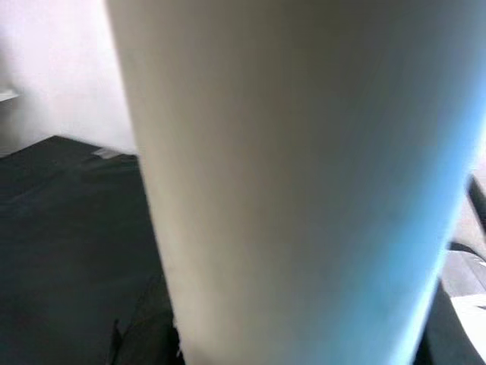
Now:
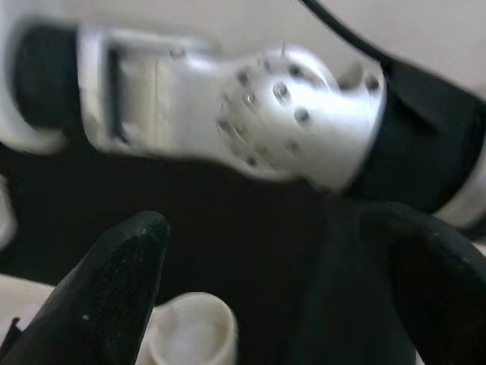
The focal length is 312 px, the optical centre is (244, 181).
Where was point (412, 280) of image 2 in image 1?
on the gripper
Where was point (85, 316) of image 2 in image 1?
on the gripper
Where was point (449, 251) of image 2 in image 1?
on the gripper
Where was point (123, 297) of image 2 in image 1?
on the gripper
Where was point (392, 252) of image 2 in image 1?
on the gripper
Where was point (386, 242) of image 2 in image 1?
on the gripper
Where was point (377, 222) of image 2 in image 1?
on the gripper
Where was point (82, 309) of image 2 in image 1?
on the gripper
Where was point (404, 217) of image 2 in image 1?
on the gripper
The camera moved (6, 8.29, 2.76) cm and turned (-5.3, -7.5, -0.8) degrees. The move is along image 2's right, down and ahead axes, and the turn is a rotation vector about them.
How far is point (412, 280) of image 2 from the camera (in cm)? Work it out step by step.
Match in image 1: it moves with the camera, so can't triangulate
Estimated depth ≈ 7.5 cm
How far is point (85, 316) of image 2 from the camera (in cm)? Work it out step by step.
Match in image 1: it moves with the camera, so can't triangulate
Estimated depth ≈ 5.9 cm
